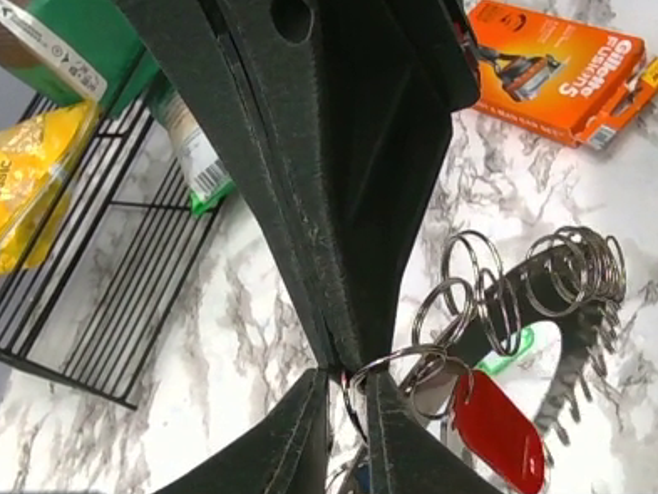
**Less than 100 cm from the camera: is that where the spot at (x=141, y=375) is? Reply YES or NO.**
YES

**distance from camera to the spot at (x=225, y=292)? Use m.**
0.644 m

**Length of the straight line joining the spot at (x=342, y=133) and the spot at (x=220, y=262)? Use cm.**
53.2 cm

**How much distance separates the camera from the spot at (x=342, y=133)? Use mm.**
150 mm

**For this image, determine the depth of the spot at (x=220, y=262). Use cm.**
66.9 cm

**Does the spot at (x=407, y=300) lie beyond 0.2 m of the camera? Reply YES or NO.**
YES

